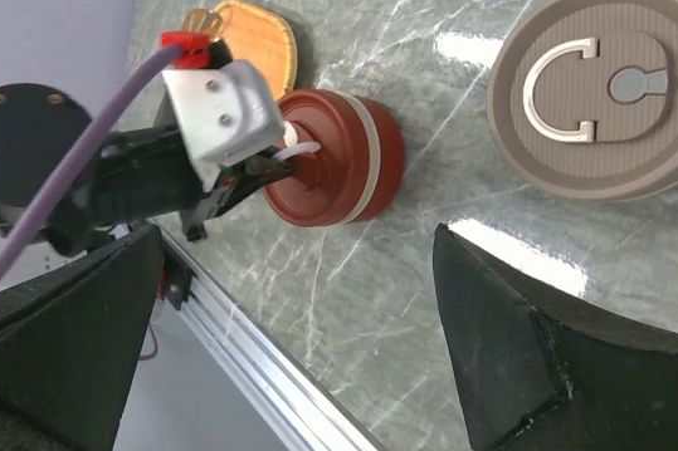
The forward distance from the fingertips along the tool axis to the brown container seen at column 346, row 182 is 6 in.
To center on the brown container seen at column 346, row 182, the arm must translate right.
